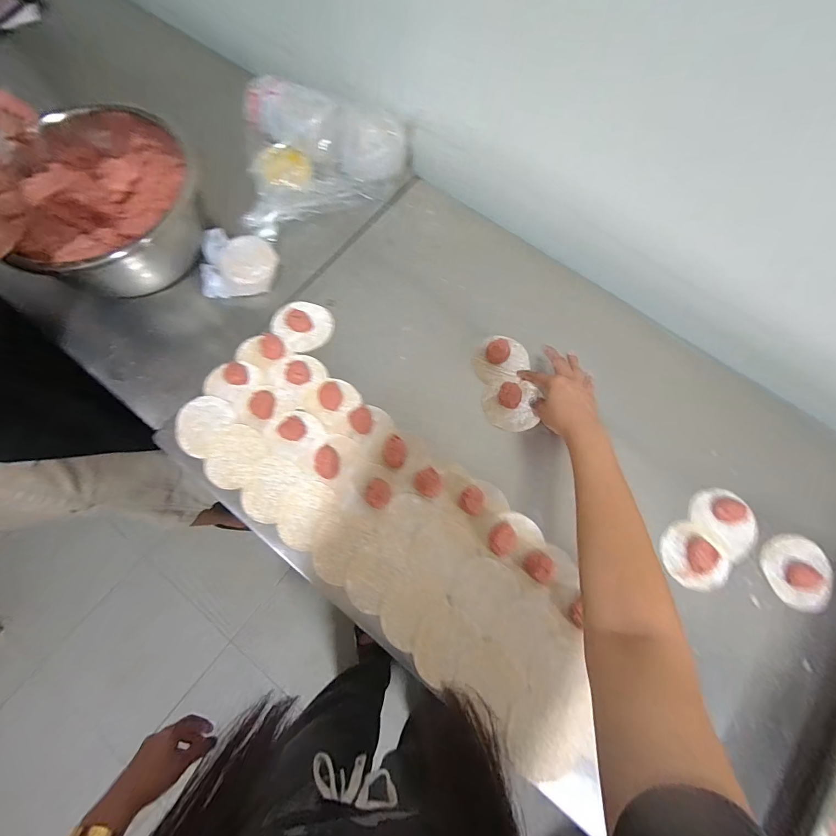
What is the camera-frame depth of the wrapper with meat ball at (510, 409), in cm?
55.4
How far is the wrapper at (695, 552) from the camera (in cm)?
48.9
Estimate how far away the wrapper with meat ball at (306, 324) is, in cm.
58.6
